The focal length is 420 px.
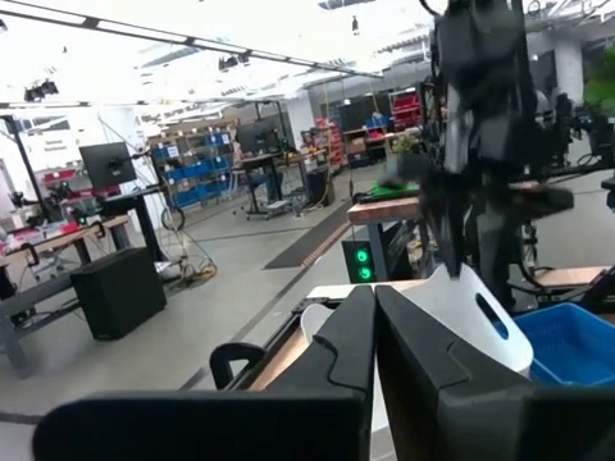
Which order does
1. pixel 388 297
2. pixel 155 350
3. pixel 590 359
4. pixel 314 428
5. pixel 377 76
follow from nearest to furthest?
1. pixel 314 428
2. pixel 388 297
3. pixel 590 359
4. pixel 155 350
5. pixel 377 76

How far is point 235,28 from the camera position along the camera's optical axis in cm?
487.8

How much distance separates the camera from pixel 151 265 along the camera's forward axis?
11.820 feet

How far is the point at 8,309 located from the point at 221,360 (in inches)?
123.24

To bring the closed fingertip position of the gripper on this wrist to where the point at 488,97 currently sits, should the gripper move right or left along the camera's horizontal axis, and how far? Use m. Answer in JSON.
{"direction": "right", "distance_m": 0.143}

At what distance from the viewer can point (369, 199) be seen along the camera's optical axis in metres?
1.940

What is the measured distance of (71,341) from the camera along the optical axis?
132.25 inches

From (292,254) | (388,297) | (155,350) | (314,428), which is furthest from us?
(292,254)

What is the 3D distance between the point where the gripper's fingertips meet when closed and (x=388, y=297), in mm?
14

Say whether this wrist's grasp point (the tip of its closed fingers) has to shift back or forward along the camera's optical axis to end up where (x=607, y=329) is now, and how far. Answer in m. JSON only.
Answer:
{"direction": "forward", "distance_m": 0.356}

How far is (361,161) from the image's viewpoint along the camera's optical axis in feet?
17.907

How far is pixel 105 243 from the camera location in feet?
12.511

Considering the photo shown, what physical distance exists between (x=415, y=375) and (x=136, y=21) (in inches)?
191.11

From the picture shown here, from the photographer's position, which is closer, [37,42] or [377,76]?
[37,42]

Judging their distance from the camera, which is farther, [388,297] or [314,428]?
[388,297]

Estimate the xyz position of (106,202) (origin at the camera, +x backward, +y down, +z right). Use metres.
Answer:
(-3.849, -0.246, -1.787)

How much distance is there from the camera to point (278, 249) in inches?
175.06

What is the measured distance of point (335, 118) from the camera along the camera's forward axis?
5424 millimetres

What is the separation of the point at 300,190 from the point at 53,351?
343.7cm

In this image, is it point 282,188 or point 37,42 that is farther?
point 282,188

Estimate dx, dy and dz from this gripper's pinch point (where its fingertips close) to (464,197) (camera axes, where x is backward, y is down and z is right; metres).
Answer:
(-0.268, -0.050, 0.127)

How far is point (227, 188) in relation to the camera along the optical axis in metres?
5.623

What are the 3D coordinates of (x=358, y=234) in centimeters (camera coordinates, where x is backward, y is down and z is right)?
(-256.5, 2.8, 31.7)

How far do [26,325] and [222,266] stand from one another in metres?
1.667

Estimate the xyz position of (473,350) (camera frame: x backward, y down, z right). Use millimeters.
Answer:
(-67, 20, 28)

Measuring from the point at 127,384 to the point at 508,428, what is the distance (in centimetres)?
280.9

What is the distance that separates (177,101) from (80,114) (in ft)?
3.573
